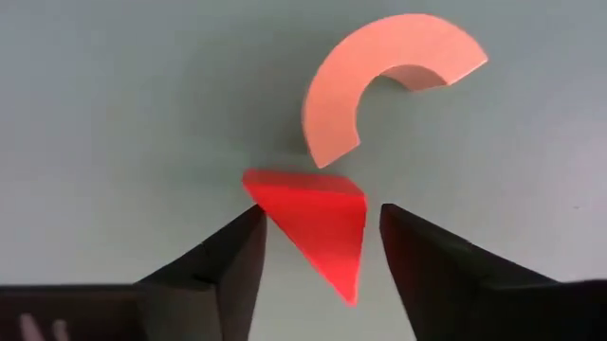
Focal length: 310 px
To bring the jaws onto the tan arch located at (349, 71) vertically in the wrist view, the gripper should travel 51 mm up.
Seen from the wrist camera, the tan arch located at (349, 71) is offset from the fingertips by 3 mm to the right.
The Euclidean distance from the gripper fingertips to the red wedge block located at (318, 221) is 14 mm.
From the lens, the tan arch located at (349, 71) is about 87 mm away.
